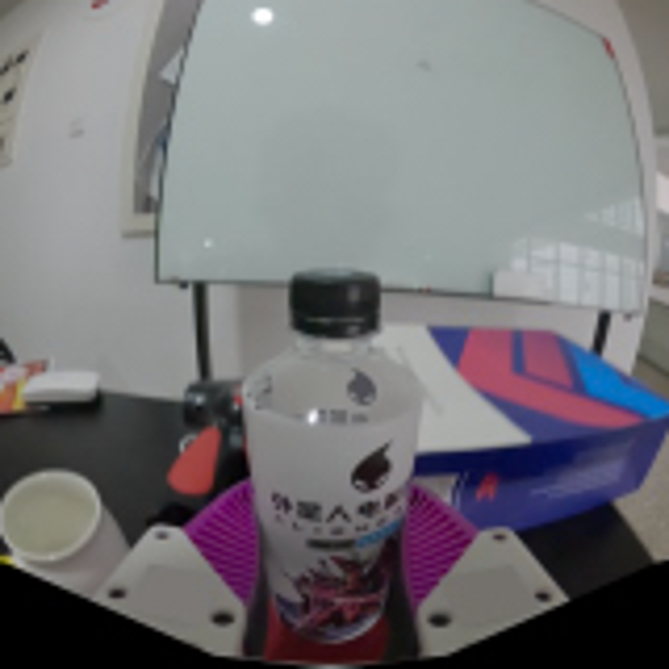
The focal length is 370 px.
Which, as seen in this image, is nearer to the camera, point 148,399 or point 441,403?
point 441,403

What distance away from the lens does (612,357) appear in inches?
50.15

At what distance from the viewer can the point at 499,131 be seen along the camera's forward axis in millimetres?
647

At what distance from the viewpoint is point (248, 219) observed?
0.686m

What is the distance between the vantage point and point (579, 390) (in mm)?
322

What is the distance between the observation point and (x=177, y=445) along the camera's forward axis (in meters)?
0.370

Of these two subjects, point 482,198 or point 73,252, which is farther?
point 73,252

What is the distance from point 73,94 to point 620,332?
251.6cm

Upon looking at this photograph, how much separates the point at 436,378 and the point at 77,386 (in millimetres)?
464

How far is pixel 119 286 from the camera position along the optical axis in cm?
115.7

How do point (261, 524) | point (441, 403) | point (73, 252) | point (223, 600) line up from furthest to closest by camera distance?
point (73, 252), point (441, 403), point (261, 524), point (223, 600)

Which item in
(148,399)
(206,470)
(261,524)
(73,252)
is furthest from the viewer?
(73,252)

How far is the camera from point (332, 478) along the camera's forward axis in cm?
9.6

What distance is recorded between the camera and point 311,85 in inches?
24.73

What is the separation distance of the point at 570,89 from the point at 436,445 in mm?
967

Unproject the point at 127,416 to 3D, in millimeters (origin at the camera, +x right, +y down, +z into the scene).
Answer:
(-268, 105, 412)

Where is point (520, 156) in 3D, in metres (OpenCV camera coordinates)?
(0.409, -0.391, 0.657)

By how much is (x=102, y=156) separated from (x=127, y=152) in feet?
0.455

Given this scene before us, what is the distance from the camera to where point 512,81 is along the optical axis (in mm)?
619

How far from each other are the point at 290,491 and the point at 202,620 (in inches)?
1.90

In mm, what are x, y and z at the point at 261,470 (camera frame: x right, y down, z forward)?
(-22, 42, 105)

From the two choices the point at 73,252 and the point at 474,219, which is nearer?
the point at 474,219

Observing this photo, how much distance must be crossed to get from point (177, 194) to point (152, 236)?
1.729ft
